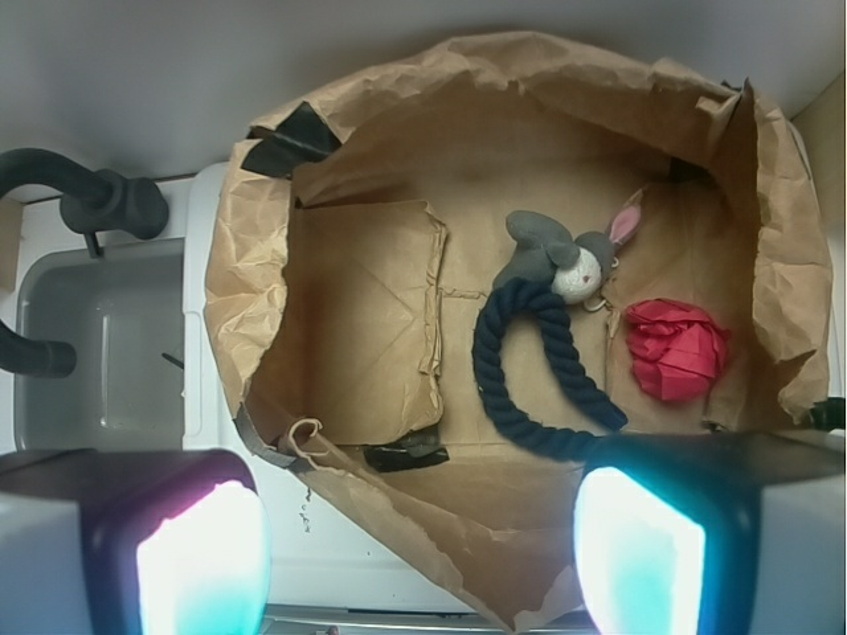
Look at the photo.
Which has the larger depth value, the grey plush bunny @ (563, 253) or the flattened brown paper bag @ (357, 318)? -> The flattened brown paper bag.
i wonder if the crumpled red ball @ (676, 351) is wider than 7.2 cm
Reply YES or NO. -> NO.
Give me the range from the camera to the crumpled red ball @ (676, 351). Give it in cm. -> 21.1 cm.
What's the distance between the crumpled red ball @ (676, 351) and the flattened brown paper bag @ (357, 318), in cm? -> 17.8 cm.
